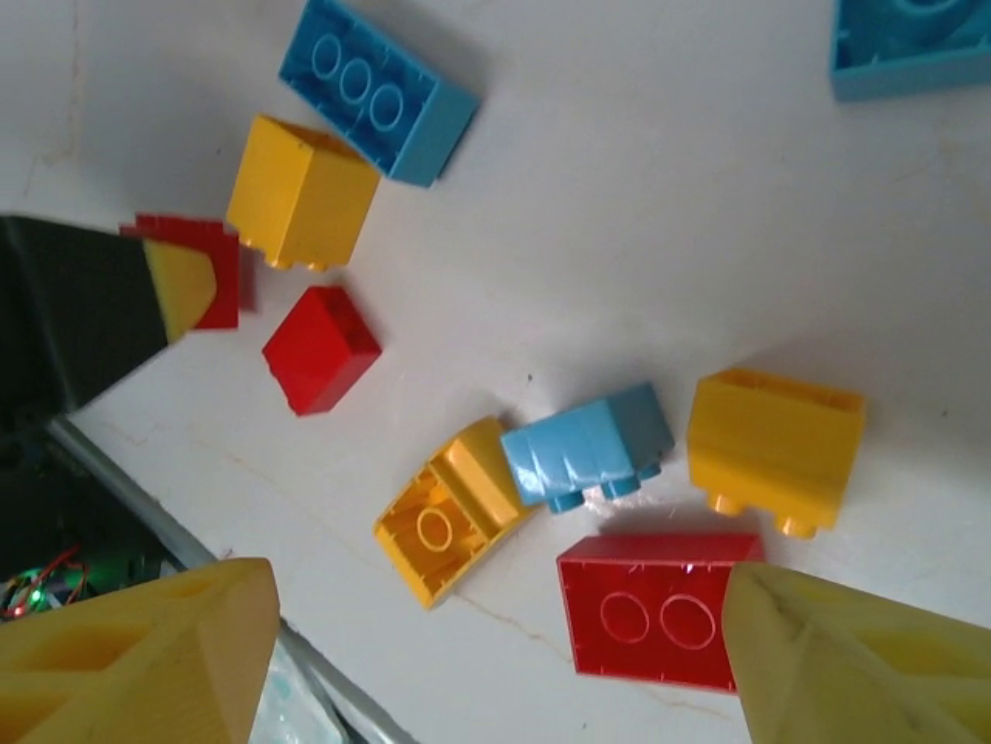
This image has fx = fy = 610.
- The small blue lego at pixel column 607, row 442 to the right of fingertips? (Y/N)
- Y
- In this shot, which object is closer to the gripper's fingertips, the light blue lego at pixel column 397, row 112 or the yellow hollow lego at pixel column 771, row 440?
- The yellow hollow lego
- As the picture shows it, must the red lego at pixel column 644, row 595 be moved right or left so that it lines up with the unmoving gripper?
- Left
